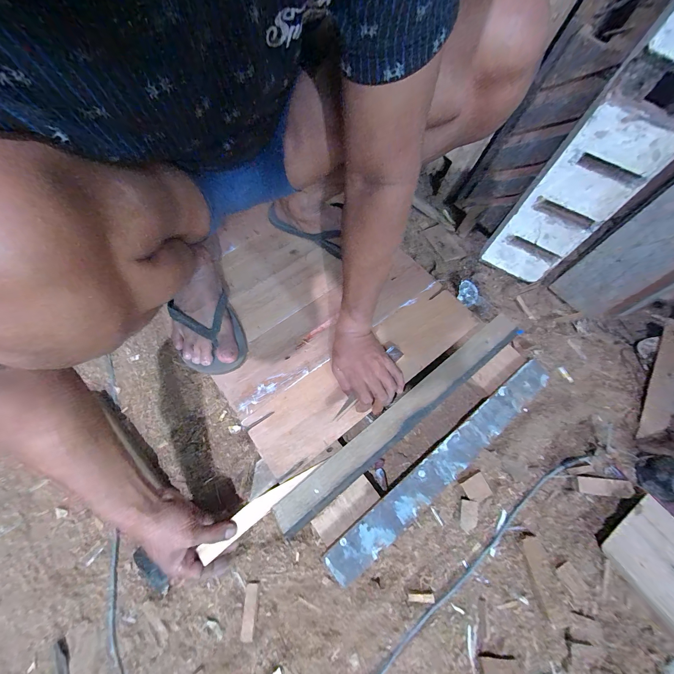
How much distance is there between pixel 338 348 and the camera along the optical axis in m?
0.489

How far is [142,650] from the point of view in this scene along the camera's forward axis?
40.9cm

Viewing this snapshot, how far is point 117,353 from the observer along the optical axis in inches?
23.99

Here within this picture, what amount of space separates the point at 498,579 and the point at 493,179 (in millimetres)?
727

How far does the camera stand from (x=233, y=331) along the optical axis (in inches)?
20.97

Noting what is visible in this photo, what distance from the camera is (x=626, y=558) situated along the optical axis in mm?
416

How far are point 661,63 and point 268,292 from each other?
0.655 metres

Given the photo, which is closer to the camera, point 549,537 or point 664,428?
point 549,537

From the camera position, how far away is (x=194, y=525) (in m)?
0.386

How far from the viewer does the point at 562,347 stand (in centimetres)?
59.4

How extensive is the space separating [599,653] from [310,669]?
0.385m

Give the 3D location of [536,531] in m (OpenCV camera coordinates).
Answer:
(0.309, 0.301, 0.451)

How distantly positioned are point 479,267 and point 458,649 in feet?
2.211

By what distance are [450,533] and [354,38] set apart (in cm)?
60.1

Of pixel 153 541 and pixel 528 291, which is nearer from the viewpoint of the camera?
pixel 153 541

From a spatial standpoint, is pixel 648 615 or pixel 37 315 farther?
pixel 648 615

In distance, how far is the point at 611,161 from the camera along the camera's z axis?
1.491 ft

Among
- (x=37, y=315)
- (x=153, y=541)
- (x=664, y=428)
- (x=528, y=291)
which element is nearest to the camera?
(x=37, y=315)

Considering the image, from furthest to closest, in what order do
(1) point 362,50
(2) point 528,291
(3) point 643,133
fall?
(2) point 528,291 > (3) point 643,133 > (1) point 362,50

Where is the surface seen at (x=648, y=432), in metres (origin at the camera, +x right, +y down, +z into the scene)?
(0.538, 0.165, 0.504)

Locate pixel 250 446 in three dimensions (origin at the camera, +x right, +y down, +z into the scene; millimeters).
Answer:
(-153, 194, 519)

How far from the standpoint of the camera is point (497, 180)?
0.611 m

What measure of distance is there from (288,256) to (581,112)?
1.778ft
